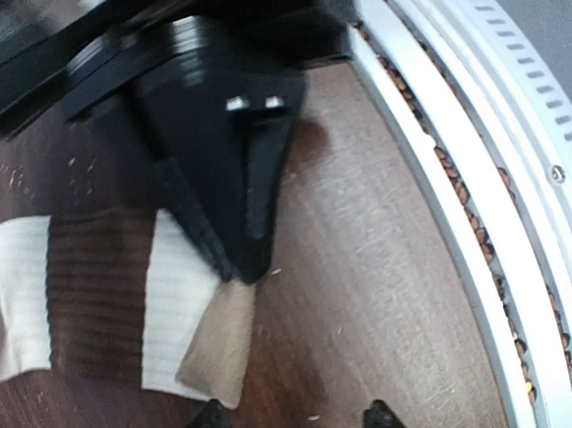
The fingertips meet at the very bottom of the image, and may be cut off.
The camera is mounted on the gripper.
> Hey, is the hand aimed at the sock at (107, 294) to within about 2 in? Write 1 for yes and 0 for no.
0
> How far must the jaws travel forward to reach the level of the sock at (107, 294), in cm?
Around 5.1 cm forward.
